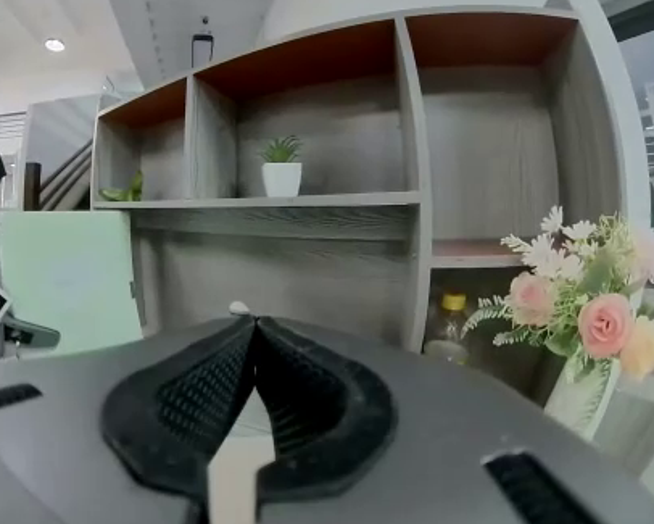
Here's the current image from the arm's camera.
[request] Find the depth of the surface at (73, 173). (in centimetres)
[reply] 219.3 centimetres.
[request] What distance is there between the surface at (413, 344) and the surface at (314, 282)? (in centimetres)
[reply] 19.6 centimetres.
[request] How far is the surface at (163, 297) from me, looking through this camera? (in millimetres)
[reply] 518 millimetres.
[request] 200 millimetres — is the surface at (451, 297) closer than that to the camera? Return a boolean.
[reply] False
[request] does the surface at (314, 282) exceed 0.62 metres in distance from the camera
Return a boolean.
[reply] False
